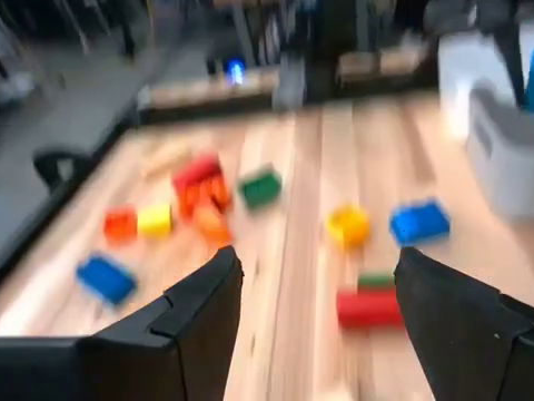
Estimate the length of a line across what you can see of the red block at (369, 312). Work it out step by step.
Physical size ≈ 2.7 cm
Edges: (368, 291), (370, 327)
Size in pixels = √((370 − 368)² + (327 − 291)²) = 36 px
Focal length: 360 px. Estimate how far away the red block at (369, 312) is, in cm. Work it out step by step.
Distance from the camera = focal length × physical size / size in pixels = 360 × 2.7 / 36 = 27.0 cm
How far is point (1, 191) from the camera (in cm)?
252.9
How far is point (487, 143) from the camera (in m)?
0.332
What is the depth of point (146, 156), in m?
0.576
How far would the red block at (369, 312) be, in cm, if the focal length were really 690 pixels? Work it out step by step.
Distance from the camera = focal length × physical size / size in pixels = 690 × 2.7 / 36 = 51.8 cm
